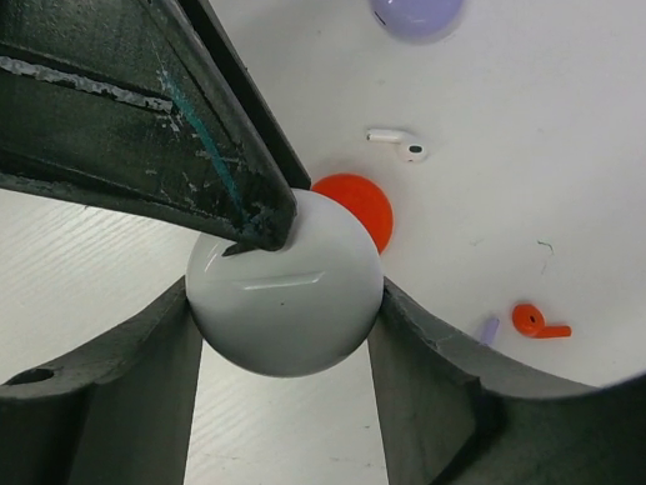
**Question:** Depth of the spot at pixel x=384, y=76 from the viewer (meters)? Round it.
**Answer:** 0.26 m

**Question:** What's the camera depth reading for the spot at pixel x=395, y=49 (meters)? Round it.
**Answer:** 0.26 m

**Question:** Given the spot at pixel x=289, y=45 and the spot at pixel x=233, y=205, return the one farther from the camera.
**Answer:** the spot at pixel x=289, y=45

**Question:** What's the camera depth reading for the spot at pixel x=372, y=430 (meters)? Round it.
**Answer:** 0.27 m

